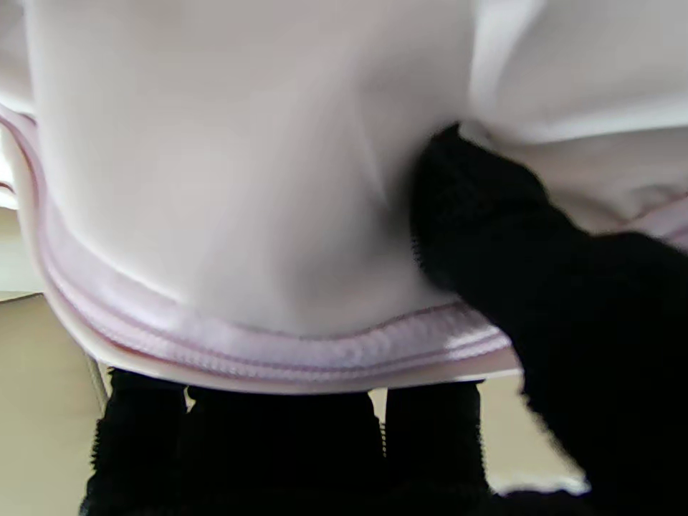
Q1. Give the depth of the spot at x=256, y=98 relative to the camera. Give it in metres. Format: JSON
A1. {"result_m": 0.084}

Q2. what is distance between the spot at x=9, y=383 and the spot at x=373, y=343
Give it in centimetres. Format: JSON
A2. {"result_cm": 30.5}

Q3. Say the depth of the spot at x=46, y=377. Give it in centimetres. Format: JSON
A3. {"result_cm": 27.5}

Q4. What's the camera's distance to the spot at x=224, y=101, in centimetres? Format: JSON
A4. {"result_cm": 8.4}

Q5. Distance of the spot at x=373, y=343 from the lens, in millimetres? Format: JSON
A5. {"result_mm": 96}

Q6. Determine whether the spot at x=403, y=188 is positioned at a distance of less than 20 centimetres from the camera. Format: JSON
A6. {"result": true}

